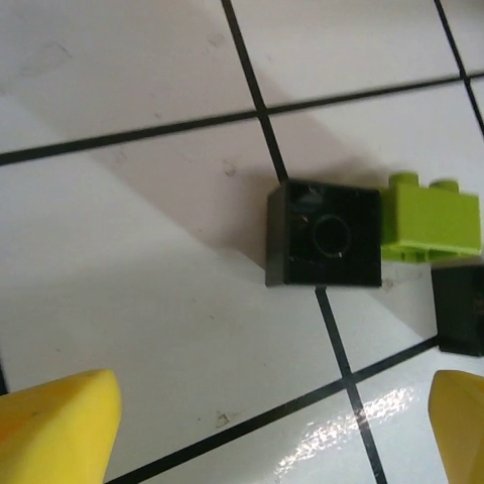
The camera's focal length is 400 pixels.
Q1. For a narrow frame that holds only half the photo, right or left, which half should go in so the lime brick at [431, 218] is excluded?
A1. left

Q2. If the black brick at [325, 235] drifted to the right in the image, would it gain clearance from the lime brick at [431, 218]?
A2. no

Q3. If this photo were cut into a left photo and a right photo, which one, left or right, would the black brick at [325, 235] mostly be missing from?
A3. left

